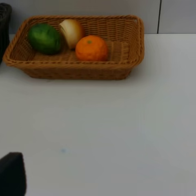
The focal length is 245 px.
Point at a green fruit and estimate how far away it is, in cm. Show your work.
Location: (44, 38)
Edge pixels: (27, 38), (60, 38)
Size in pixels = 60 - 27 = 33 px
Physical size ~ 7.5 cm
Depth = focal length * physical size / size in pixels = 245 * 7.5 / 33 = 55.7 cm
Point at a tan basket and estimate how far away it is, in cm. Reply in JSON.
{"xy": [131, 44], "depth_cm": 59.3}
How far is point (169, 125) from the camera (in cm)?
45.2
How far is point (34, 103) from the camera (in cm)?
50.9
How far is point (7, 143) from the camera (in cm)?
44.3
